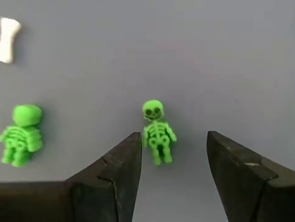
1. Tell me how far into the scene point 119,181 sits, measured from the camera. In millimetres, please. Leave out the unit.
66
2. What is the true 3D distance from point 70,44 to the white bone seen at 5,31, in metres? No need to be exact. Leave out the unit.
0.04
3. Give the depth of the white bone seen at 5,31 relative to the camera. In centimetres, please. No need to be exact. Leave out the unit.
12
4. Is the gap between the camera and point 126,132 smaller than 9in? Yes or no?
yes
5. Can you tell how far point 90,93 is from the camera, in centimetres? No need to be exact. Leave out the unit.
12
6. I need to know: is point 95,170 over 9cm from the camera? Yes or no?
no
